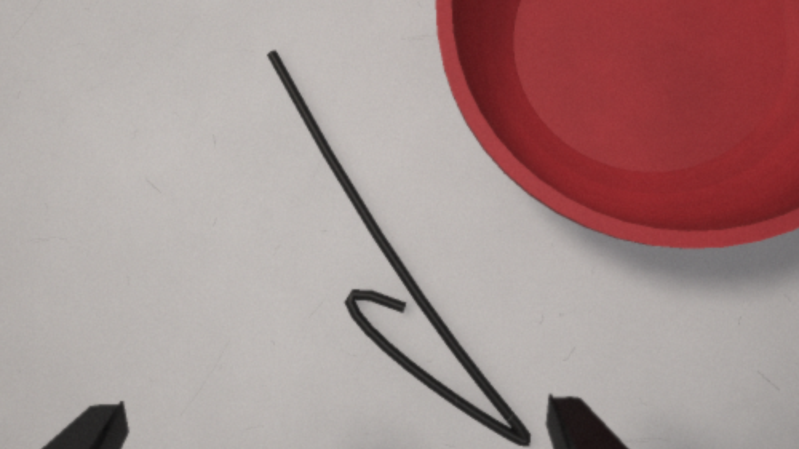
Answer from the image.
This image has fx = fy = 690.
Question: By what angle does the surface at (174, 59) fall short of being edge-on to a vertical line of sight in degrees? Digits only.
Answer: 90

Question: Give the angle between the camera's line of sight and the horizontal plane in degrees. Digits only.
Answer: 84

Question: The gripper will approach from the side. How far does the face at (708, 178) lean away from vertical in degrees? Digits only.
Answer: 53

